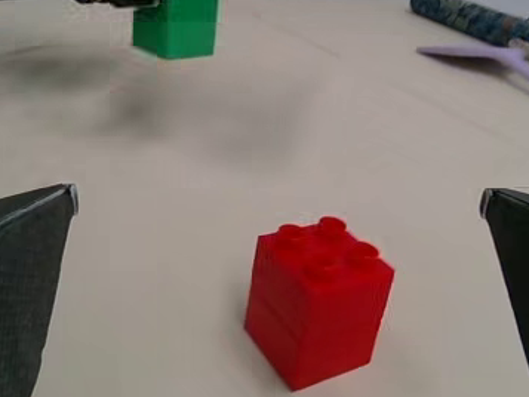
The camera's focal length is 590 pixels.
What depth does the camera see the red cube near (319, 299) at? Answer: 16.3 cm or so.
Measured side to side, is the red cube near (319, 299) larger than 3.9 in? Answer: no
